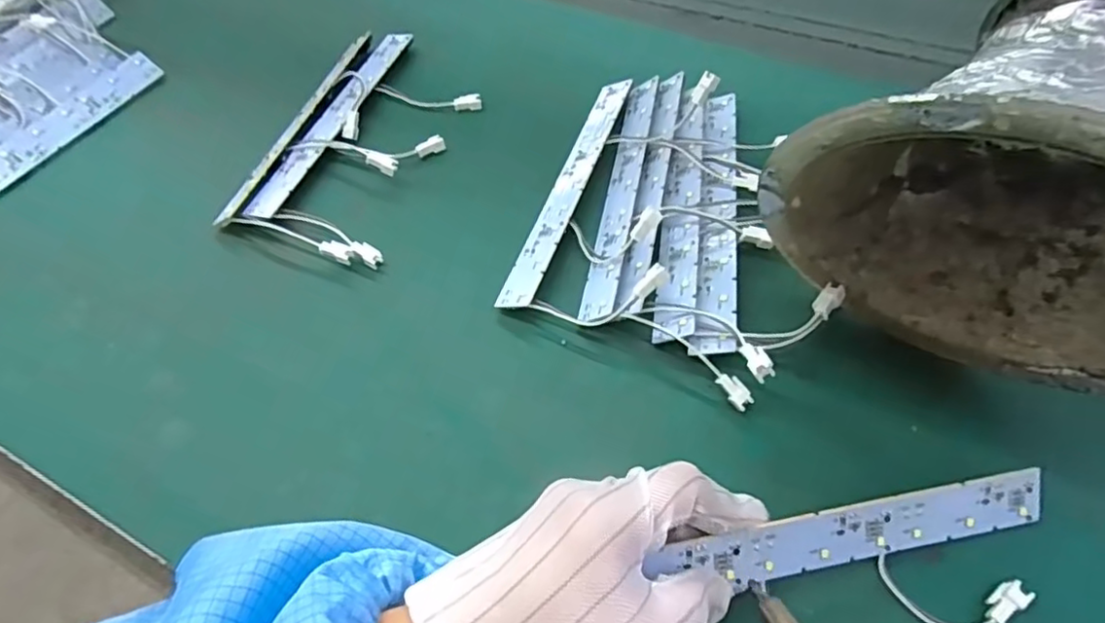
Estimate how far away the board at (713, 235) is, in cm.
36.6
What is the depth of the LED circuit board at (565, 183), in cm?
39.6
